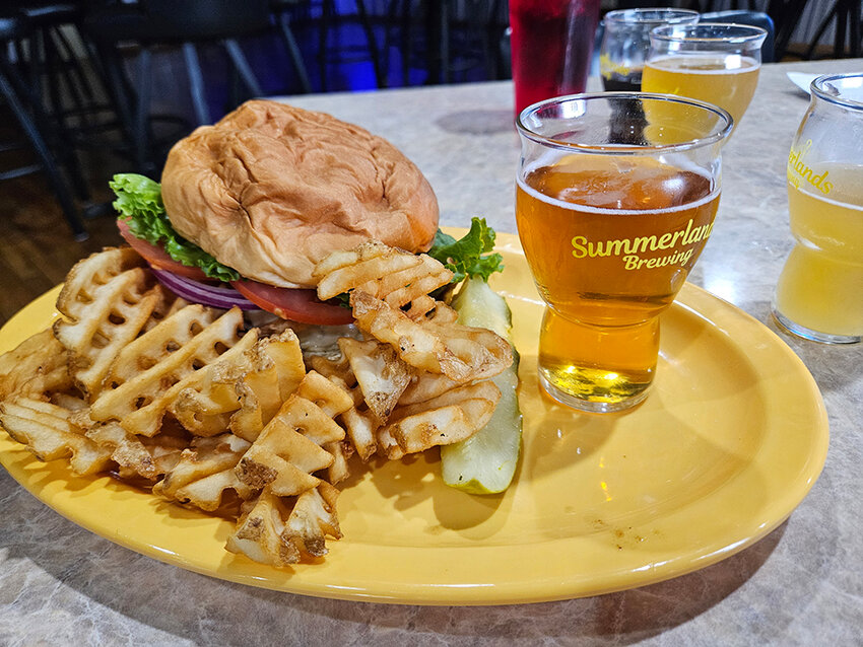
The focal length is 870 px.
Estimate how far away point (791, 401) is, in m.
0.261
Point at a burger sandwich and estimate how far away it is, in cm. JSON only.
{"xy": [284, 210], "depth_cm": 30.1}
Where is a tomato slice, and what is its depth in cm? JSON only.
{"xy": [293, 303], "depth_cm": 30.2}
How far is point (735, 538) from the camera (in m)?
0.219
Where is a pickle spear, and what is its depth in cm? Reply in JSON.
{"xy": [506, 422], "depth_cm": 27.1}
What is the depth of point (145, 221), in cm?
32.7
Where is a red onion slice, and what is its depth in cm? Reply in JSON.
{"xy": [203, 292], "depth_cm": 31.7}
